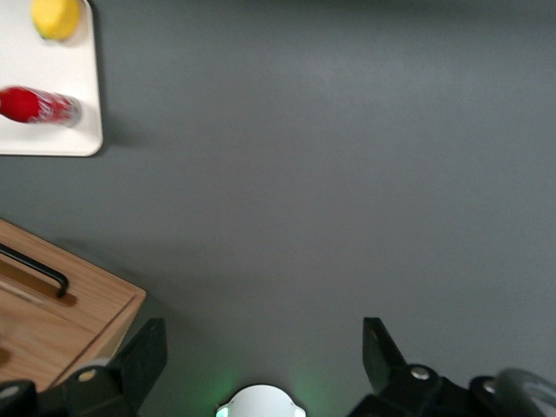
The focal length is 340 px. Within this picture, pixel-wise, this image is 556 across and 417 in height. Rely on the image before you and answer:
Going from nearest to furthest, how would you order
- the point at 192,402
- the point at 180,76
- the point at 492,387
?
the point at 492,387
the point at 180,76
the point at 192,402

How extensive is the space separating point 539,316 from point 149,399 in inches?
32.49

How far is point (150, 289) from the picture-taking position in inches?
24.98

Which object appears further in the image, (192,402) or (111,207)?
(192,402)

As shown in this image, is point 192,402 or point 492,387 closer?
point 492,387

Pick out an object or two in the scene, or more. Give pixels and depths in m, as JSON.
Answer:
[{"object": "bottle", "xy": [39, 106], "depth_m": 0.462}]

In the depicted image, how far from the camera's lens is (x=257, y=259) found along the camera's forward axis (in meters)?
0.63

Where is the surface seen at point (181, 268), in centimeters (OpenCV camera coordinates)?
(-19.0, 11.1, 62.9)

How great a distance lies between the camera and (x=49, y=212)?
23.45 inches

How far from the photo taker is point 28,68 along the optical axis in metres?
0.55

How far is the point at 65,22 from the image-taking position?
51.5 cm

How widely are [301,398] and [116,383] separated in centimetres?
69.4

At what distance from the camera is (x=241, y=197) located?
60.9cm

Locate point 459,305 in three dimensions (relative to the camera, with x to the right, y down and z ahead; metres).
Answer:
(0.360, 0.196, 0.675)

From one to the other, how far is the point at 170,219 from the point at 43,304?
0.746ft

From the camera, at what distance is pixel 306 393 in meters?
0.70

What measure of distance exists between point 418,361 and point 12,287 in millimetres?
735

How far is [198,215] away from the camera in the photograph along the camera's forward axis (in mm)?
611
